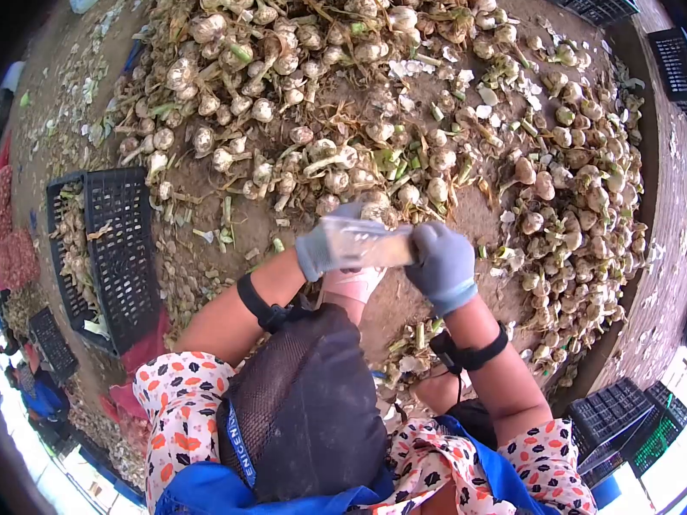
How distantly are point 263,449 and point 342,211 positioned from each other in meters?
0.263

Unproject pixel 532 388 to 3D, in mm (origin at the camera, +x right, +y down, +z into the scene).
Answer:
(255, 181, 259)

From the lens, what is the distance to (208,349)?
0.891ft

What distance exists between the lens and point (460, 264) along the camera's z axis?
29.9 centimetres

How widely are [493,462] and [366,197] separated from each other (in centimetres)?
44.7

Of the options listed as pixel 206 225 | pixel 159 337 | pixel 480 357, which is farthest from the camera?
pixel 159 337

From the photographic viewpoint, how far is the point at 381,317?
58.8 centimetres

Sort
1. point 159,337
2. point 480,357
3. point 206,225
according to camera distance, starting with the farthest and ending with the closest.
1. point 159,337
2. point 206,225
3. point 480,357

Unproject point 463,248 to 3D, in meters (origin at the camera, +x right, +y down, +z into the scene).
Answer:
(0.150, -0.012, 0.307)

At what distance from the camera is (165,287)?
24.32 inches

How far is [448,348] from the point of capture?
1.157ft

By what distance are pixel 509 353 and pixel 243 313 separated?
13.67 inches

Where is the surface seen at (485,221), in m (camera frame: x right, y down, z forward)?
(0.303, -0.078, 0.504)

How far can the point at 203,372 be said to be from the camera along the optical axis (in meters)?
0.221

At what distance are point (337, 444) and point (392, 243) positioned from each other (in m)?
0.217

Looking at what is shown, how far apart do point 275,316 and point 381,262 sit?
144mm

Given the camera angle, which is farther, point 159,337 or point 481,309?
point 159,337

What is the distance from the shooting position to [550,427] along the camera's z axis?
0.594ft

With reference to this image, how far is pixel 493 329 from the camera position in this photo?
301 mm

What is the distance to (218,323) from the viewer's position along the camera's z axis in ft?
0.925

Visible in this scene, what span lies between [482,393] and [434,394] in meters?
0.320

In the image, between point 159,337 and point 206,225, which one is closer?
point 206,225
